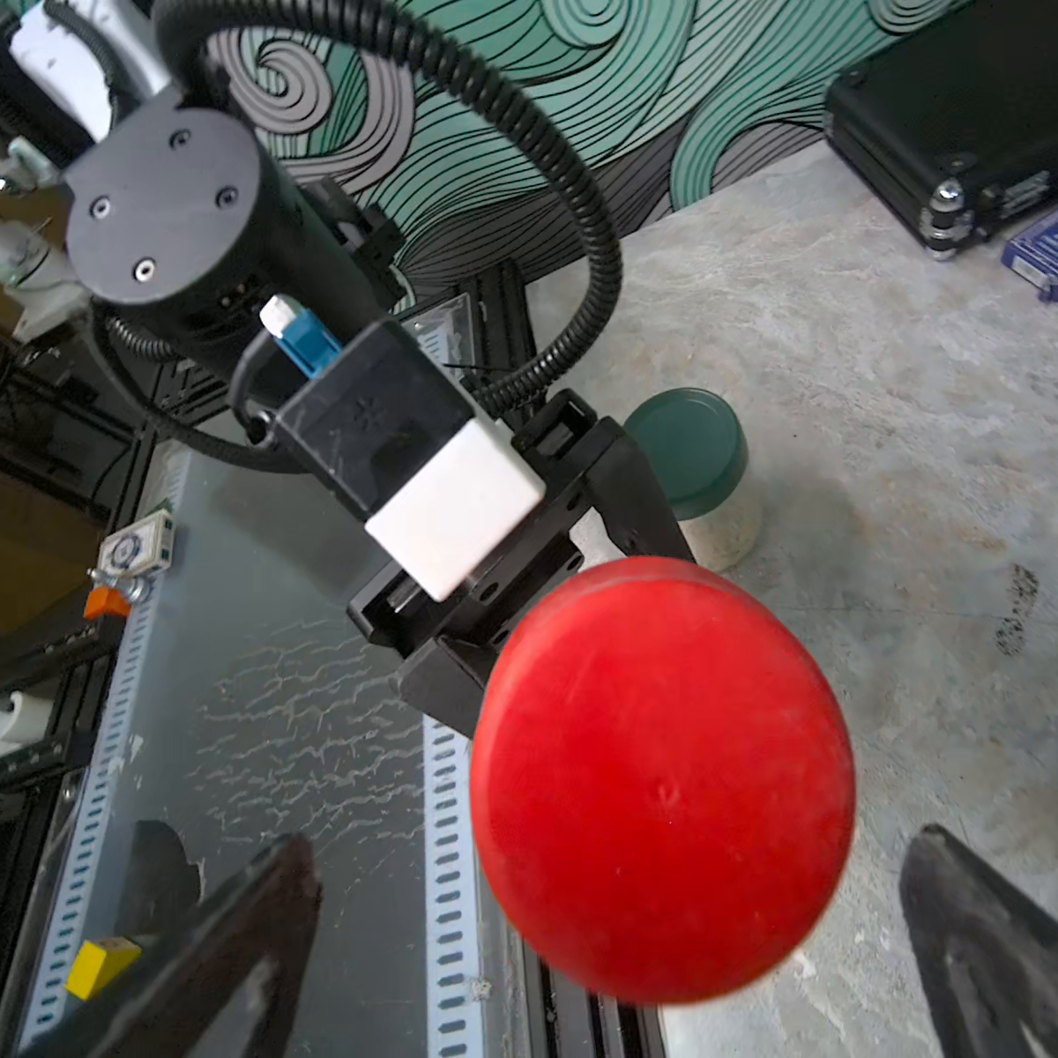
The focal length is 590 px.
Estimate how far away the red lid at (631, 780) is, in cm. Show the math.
Actual size ≈ 5.7 cm
Edge pixels: (471, 780), (853, 780)
Size in the image = 853 − 471 = 382 px
Depth = focal length × actual size / size in the image = 590 × 5.7 / 382 = 8.8 cm
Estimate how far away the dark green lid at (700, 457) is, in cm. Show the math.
Actual size ≈ 7.9 cm
Edge pixels: (663, 392), (724, 499)
Size in the image = √((724 − 663)² + (499 − 392)²) = 123 px
Depth = focal length × actual size / size in the image = 590 × 7.9 / 123 = 37.9 cm
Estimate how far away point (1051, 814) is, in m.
0.321
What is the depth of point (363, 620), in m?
0.185
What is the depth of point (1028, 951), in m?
0.070
